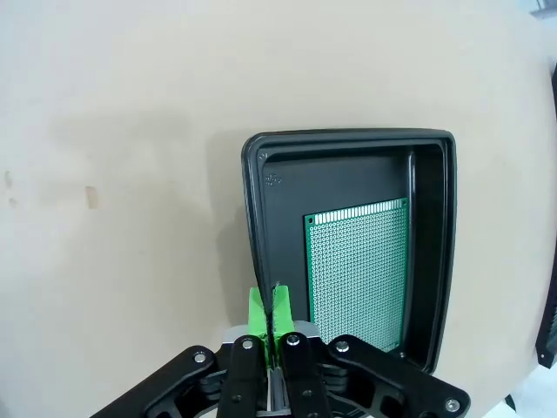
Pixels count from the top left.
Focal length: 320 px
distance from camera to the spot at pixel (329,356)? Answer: approx. 96 millimetres
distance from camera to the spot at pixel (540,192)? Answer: approx. 292 millimetres
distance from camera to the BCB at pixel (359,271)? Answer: approx. 180 millimetres
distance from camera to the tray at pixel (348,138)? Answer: approx. 142 millimetres
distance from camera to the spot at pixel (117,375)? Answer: approx. 168 millimetres
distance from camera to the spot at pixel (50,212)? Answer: approx. 145 millimetres
